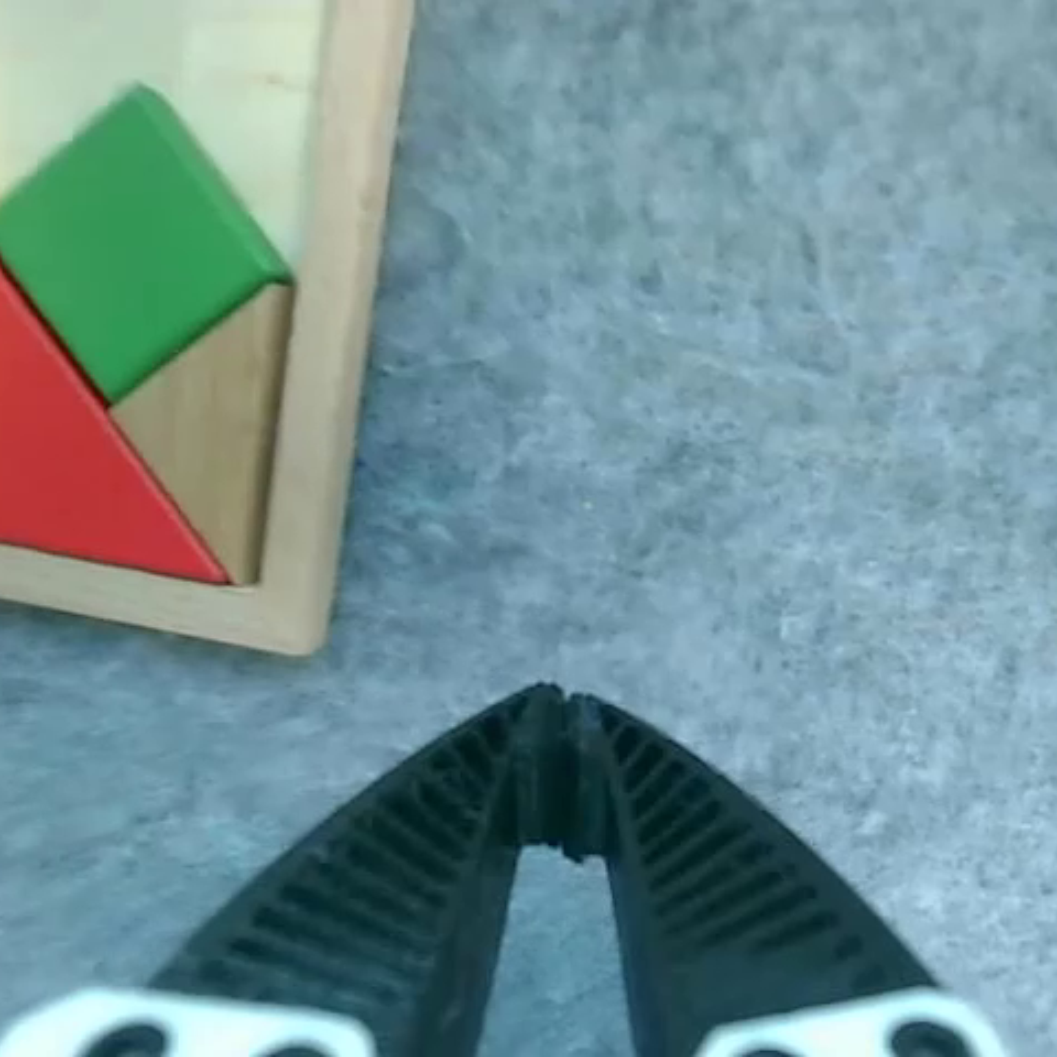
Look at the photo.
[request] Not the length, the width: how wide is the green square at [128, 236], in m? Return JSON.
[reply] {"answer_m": 0.035}
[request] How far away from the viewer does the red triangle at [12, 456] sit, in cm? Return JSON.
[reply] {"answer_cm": 16.0}
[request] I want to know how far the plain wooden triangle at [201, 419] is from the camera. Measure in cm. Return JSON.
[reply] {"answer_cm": 15.8}
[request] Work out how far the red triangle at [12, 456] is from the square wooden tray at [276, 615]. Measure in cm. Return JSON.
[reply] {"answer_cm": 4.9}
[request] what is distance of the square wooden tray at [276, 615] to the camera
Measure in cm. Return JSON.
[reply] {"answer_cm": 16.1}
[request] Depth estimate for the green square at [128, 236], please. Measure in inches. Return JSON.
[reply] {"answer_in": 6.0}
